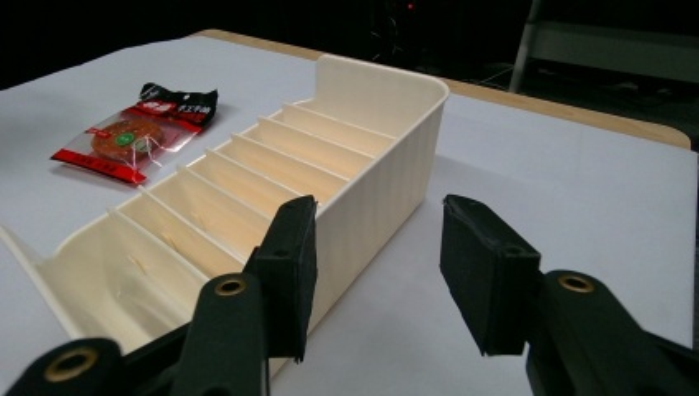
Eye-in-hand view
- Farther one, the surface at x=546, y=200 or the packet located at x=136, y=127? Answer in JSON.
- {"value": "packet located at x=136, y=127"}
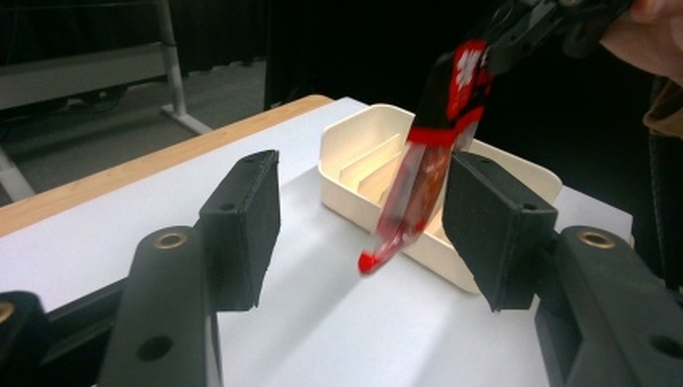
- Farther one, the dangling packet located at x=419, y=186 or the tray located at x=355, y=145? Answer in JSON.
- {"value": "tray"}
